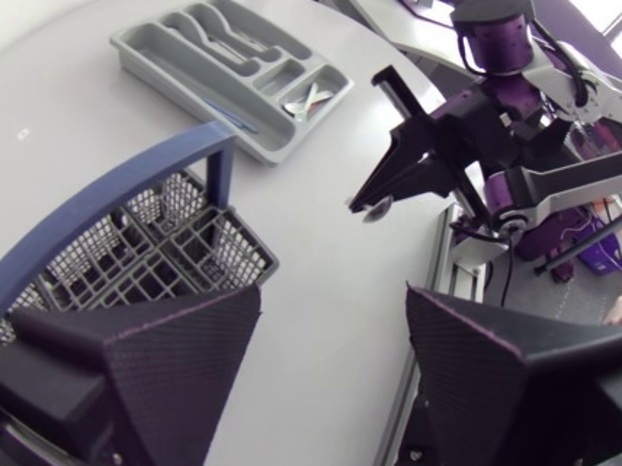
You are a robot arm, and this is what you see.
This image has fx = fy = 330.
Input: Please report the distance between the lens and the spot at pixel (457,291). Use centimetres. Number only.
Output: 41.1
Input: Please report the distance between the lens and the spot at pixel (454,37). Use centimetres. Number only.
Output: 111.1
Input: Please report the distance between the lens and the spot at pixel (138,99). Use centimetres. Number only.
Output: 41.9
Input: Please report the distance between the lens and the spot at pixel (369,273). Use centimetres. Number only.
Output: 42.5
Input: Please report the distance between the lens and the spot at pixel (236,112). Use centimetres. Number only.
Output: 47.1
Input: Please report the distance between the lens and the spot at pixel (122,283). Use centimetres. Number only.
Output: 20.3
